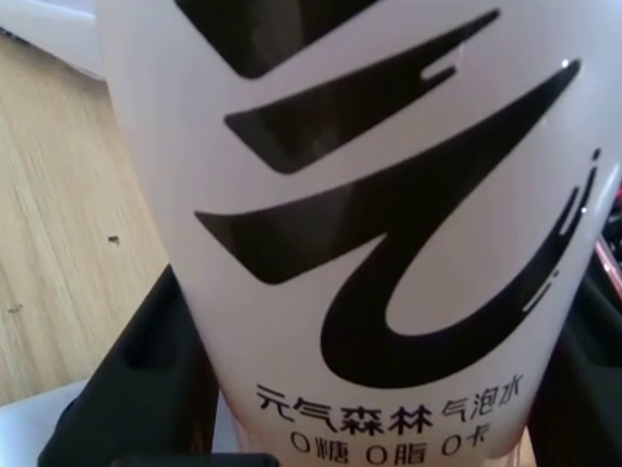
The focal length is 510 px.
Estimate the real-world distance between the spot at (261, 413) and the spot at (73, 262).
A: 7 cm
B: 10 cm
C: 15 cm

C

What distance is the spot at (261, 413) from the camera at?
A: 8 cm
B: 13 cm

A

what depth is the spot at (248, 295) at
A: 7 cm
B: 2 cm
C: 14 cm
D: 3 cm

A

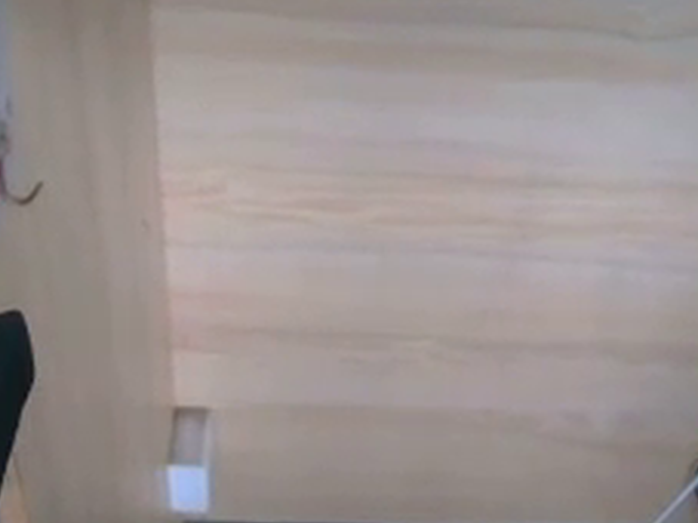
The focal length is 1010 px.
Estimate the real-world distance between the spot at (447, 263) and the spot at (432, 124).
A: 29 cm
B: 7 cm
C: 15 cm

C

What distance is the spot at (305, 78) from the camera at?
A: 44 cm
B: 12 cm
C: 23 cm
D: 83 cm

D

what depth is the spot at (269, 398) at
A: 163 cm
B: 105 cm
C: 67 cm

B

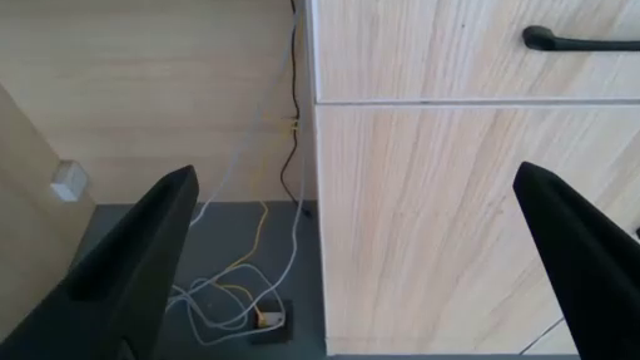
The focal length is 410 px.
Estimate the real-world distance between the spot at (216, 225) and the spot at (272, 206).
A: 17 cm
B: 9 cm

A

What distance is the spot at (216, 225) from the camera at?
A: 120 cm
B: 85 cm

A

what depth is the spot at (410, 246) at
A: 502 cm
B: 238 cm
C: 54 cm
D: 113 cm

C

